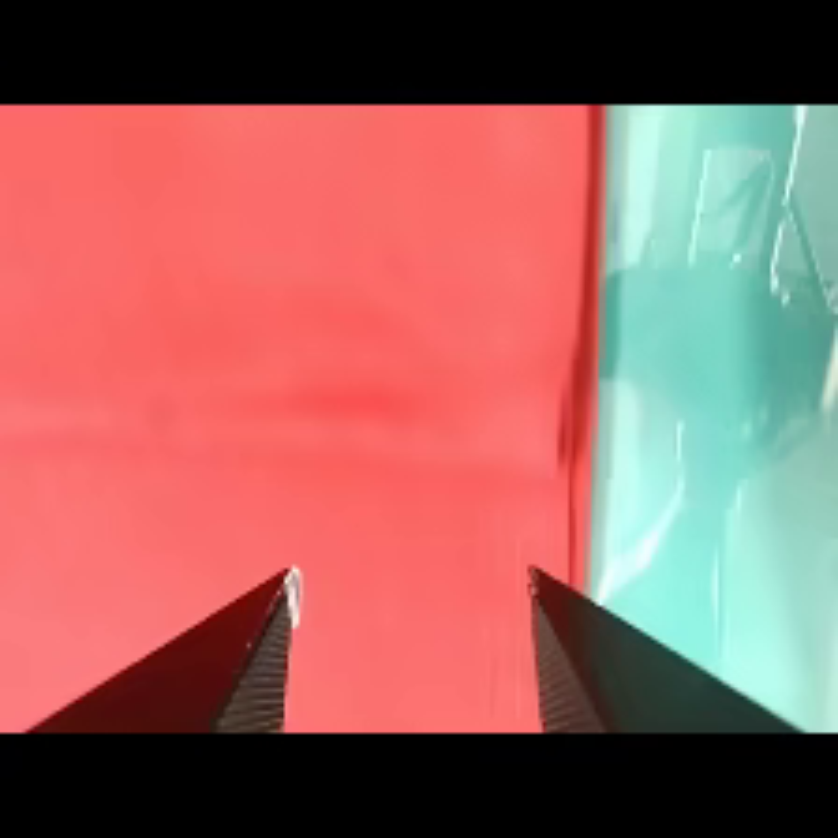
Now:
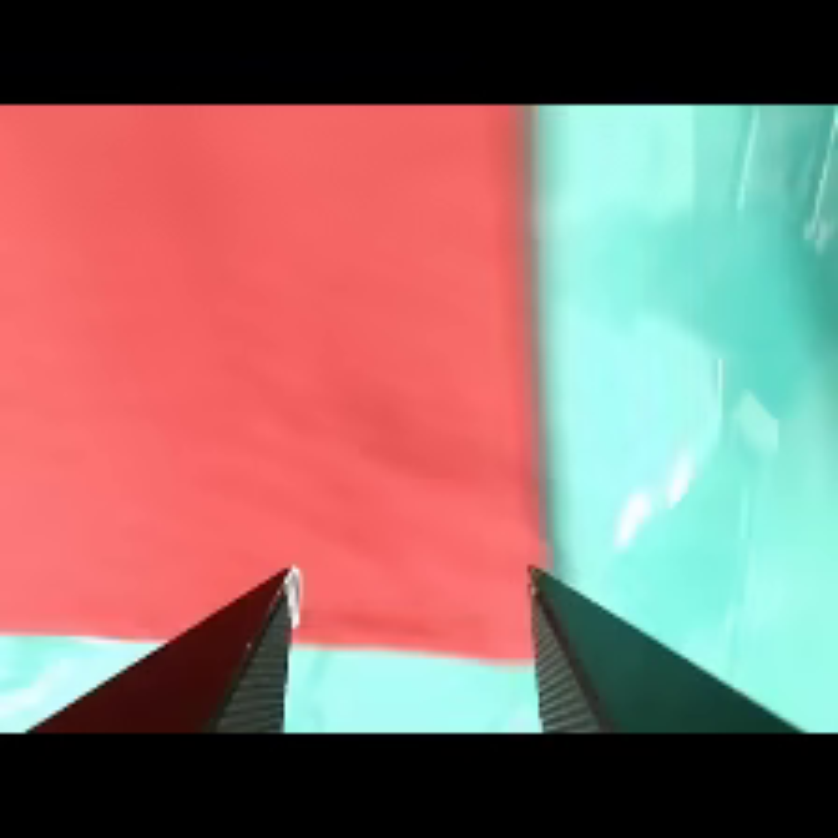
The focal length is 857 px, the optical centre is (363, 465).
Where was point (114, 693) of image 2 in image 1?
on the gripper
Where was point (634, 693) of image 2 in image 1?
on the gripper
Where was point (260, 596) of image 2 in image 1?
on the gripper
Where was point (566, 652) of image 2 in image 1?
on the gripper
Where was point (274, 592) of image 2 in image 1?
on the gripper
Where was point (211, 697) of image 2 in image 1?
on the gripper
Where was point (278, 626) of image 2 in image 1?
on the gripper
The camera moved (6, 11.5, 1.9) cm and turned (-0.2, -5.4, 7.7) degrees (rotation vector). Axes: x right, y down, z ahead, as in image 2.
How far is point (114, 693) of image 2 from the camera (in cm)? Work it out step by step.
Same point in image 1: it moves with the camera, so can't triangulate
Depth by eye ~ 11.1 cm
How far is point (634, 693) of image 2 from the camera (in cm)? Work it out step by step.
Same point in image 1: it moves with the camera, so can't triangulate
Depth by eye ~ 11.4 cm
